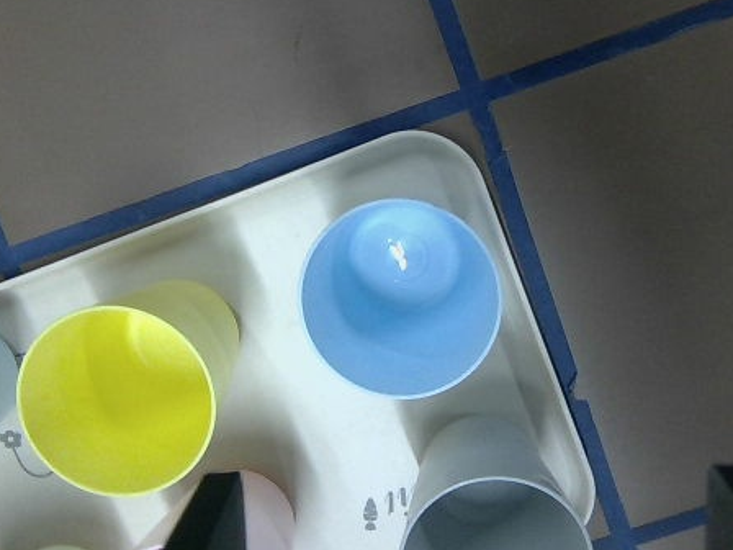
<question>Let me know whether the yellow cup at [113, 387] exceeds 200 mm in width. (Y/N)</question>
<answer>N</answer>
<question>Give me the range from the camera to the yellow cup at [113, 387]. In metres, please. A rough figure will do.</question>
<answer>roughly 0.33 m</answer>
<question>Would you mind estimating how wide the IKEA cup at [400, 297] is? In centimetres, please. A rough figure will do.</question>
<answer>roughly 8 cm</answer>
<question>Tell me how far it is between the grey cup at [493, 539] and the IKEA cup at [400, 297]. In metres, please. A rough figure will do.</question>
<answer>roughly 0.12 m</answer>
